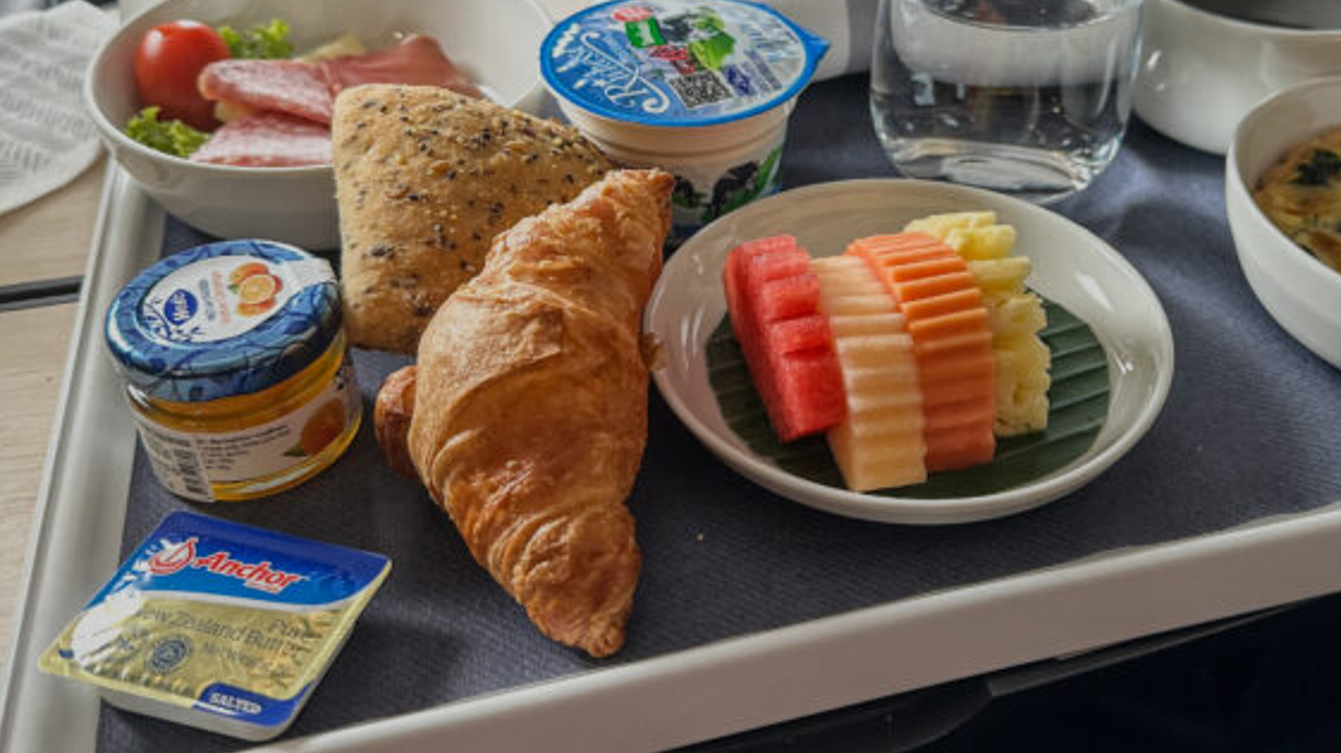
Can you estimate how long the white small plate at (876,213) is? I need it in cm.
Roughly 13.9 centimeters.

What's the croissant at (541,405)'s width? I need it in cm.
Something like 5.8 centimeters.

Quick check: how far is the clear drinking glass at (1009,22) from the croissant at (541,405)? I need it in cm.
That's roughly 17.9 centimeters.

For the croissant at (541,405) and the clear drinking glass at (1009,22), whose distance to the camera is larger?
I'd go with the clear drinking glass.

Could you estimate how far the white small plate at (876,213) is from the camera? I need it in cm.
52.8 centimeters or so.

